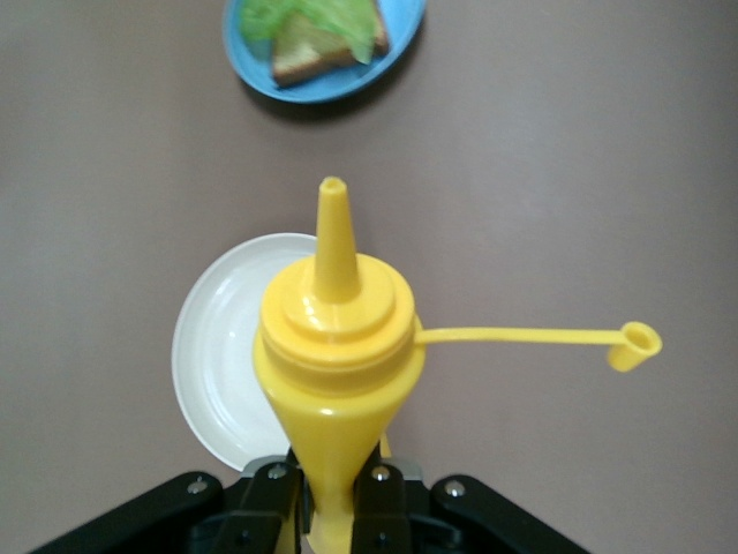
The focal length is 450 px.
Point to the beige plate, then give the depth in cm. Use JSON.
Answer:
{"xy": [213, 359], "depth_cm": 39.8}

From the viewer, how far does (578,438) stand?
1.059ft

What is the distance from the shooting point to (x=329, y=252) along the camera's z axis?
86 mm

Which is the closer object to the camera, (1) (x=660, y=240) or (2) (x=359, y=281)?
(2) (x=359, y=281)

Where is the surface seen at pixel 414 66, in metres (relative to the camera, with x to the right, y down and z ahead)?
(0.039, -0.195, 0.409)

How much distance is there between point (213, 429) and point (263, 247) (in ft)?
0.527

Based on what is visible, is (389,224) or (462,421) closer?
(462,421)

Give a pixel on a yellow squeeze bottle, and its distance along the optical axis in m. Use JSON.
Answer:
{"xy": [337, 335], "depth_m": 0.089}

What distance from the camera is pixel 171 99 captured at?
0.474m

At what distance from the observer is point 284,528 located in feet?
0.314

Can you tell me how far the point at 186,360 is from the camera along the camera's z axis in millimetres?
392

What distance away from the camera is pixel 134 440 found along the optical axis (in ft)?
1.360

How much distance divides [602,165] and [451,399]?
221 millimetres

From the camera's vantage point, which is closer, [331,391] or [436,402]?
[331,391]

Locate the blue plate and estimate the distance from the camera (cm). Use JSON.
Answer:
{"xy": [398, 35], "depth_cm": 40.1}

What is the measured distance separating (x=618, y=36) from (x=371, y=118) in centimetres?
21.6

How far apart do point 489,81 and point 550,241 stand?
153mm

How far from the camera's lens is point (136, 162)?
471 mm

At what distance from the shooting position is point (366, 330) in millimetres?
90

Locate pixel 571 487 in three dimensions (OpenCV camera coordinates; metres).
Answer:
(0.143, 0.150, 0.318)
